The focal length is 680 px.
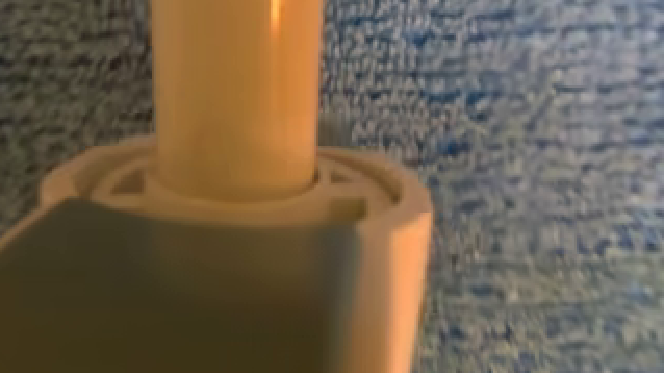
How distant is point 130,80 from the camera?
9.0 cm

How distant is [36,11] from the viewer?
8.3 centimetres

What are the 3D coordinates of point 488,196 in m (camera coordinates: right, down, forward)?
(0.021, 0.001, 0.101)

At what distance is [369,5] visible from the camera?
8.8 cm

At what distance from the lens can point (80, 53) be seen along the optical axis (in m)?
0.086

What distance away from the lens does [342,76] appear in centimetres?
9.2

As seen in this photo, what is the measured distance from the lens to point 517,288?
10.7 cm

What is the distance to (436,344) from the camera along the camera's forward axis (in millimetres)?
110

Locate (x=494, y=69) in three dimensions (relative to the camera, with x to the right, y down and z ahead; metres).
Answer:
(0.020, -0.015, 0.092)

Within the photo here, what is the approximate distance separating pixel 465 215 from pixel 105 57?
0.182 feet

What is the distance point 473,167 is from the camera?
9.9 cm
